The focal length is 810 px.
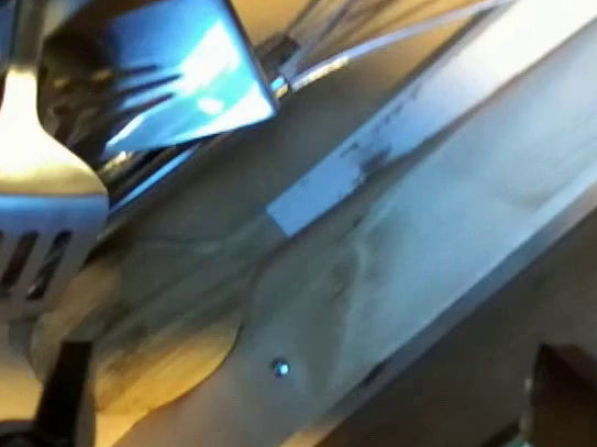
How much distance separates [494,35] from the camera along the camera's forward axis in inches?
14.15

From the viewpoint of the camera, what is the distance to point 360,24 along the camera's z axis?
12.79 inches

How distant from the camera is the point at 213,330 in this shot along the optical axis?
377mm

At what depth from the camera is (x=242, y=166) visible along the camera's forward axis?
335 mm

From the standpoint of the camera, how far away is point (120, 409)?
0.378 meters

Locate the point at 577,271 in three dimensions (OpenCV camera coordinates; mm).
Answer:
(110, 20, 349)

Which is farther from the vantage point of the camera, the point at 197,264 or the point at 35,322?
the point at 197,264

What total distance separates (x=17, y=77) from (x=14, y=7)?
0.022m

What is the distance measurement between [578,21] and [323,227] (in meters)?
0.136

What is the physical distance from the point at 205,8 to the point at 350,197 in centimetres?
15.3

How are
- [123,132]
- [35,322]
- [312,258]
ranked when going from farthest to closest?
[312,258] > [35,322] > [123,132]

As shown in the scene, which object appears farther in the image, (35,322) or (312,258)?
(312,258)

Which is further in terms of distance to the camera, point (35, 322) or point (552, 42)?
point (552, 42)

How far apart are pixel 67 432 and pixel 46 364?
0.766ft

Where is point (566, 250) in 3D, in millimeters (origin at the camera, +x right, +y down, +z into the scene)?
(107, 12, 355)

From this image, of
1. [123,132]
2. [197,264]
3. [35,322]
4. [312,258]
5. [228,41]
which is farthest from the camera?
[312,258]

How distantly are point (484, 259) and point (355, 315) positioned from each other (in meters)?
0.059

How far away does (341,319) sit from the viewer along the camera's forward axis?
1.226 ft

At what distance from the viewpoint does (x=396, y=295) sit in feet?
1.198

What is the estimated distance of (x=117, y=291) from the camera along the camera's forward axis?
0.338m

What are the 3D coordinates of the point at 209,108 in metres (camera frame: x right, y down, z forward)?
(-0.030, -0.038, 0.268)

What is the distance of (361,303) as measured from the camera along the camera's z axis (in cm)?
37.2

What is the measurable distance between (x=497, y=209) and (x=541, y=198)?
0.017 metres
